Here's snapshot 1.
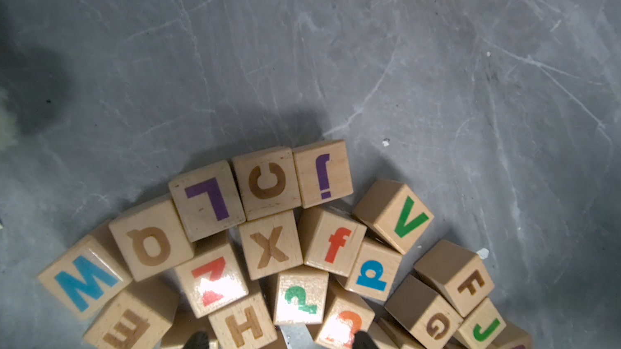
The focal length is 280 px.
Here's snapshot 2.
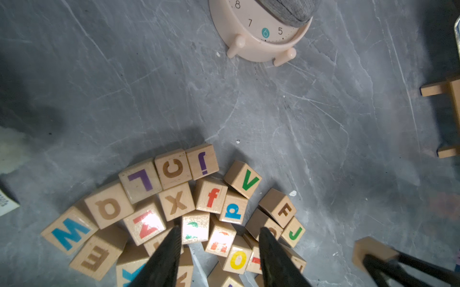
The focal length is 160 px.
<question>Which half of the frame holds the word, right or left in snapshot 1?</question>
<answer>left</answer>
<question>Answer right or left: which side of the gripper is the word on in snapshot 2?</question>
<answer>left</answer>
